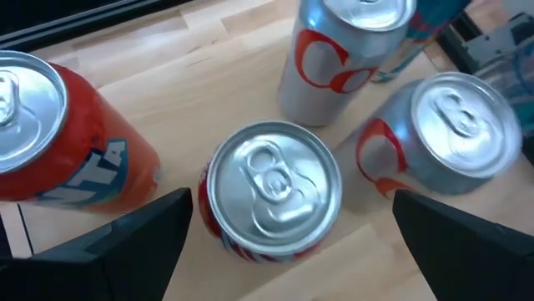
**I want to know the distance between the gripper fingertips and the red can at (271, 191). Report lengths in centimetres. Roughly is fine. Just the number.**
1

